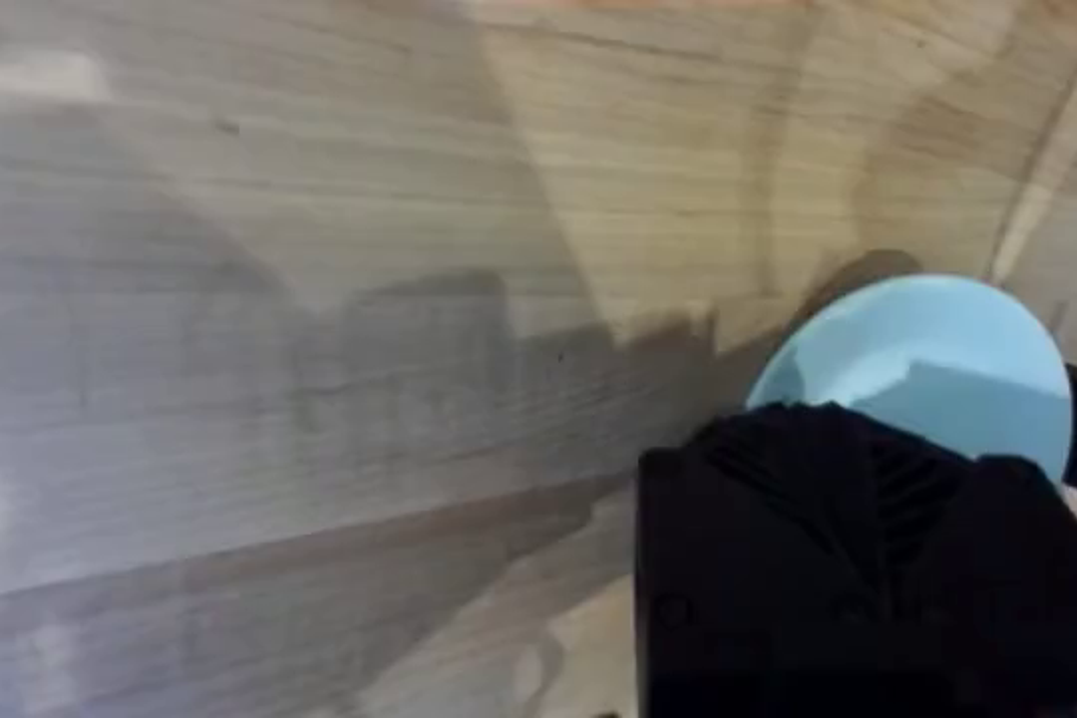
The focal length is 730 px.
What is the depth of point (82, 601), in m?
0.111
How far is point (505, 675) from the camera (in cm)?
18.1
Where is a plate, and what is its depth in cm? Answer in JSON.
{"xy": [922, 361], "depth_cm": 18.1}
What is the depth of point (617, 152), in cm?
14.3
